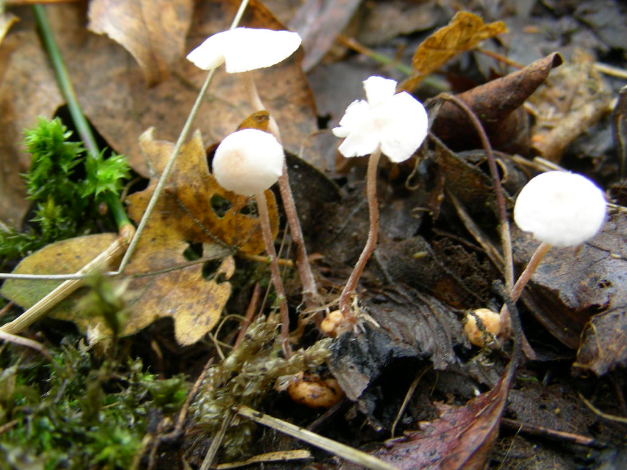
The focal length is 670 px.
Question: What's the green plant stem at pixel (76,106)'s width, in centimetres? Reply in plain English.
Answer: Around 0.2 cm, I'd say.

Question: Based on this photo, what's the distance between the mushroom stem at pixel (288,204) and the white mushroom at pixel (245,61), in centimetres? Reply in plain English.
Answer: Roughly 1.9 cm.

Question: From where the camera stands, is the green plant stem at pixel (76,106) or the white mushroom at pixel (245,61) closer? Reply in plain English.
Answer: It's the white mushroom.

